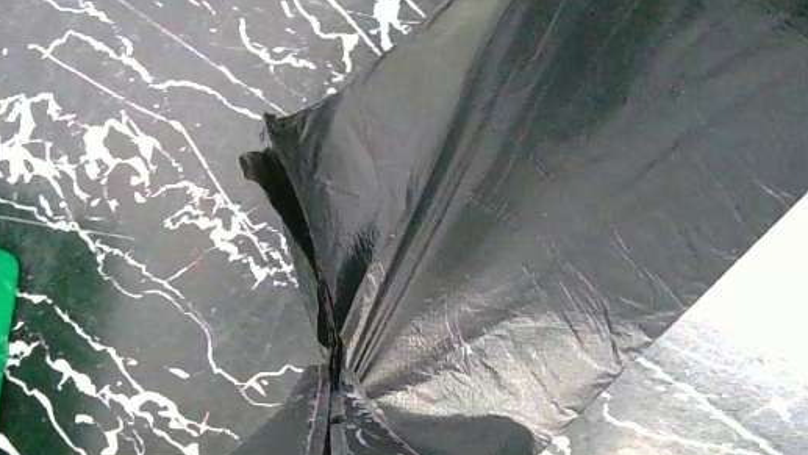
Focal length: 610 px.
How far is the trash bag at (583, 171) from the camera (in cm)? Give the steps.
Real size ~ 13.9 cm
Endpoints: (434, 17), (700, 292)
Apparent size = sqrt((700 - 434)**2 + (292 - 17)**2) = 383 px
Depth = focal length * real size / apparent size = 610 * 13.9 / 383 = 22.1 cm
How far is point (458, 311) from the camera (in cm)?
24.0
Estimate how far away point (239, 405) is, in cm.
28.6
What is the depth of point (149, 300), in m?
0.296
